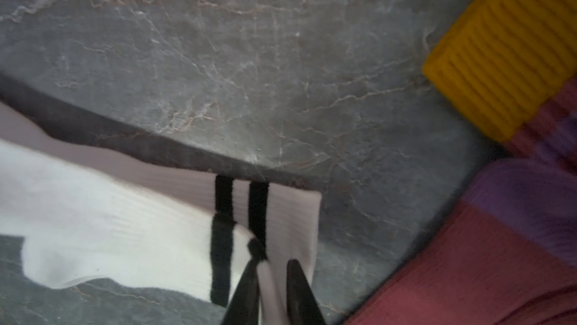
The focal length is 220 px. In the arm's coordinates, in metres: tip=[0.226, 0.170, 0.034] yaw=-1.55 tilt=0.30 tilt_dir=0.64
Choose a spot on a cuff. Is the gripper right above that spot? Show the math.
Cuff: at (281, 223)
Spot straight below the gripper: (271, 275)
Error right in the image ≈ 0.001 m
Error up in the image ≈ 0.012 m
Image right, in the arm's axes = (cos(yaw), sin(yaw)) = (cos(-1.55), sin(-1.55)) = (0.021, -1.000)
Image up, in the arm's axes = (-sin(yaw), cos(yaw)) = (1.000, 0.021)
Move = error right × image right + error up × image up = 0.001 × (0.021, -1.000) + 0.012 × (1.000, 0.021) = (0.012, -0.001) m
Goal = tip + move = (0.226, 0.170) + (0.012, -0.001) = (0.238, 0.169) m
Length of the move = √(0.012² + (-0.001)²) = 0.012 m
Lined up (within 0.02 m)? 0.012 < 0.02, so yes
